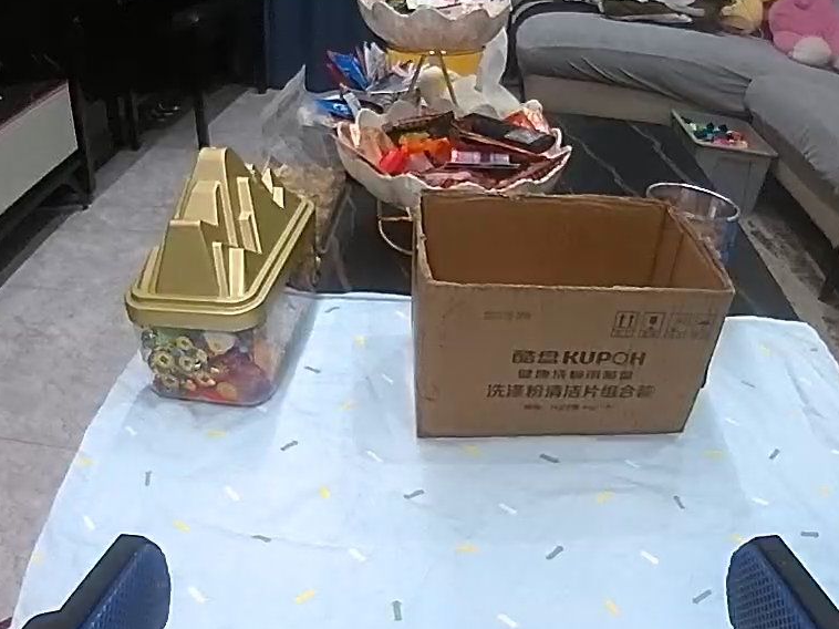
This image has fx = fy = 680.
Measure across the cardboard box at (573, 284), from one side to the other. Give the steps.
Actual size ≈ 20.6 cm
Edge pixels: (573, 195), (573, 432)
Size in pixels = 432 - 195 = 237 px
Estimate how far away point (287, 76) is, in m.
2.665
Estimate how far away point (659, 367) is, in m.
0.513
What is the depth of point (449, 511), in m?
0.489
